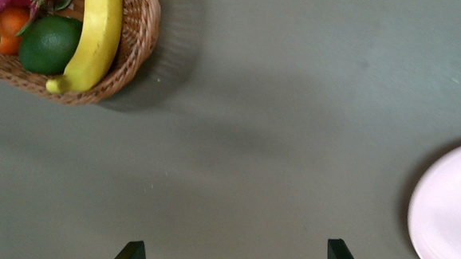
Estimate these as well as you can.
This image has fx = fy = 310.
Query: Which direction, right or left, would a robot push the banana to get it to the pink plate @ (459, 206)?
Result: right
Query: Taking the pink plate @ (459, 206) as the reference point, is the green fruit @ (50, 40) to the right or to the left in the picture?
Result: left
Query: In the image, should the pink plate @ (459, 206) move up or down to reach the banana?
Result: up
